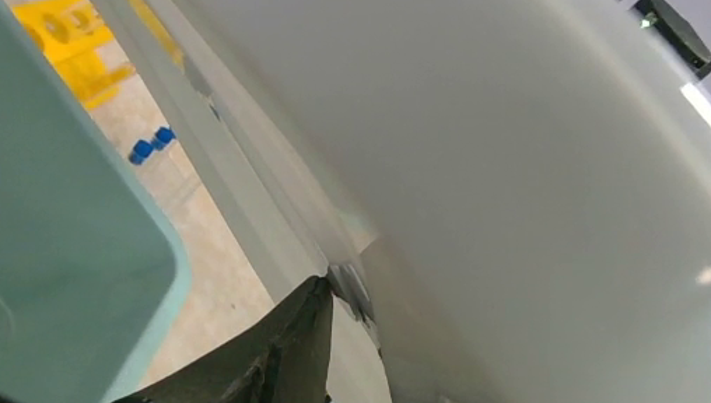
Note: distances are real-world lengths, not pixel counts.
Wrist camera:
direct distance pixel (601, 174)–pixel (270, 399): 5 centimetres
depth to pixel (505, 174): 8 centimetres
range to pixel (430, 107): 8 centimetres
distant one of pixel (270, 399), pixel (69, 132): Pixel (69, 132)
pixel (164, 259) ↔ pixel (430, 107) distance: 26 centimetres
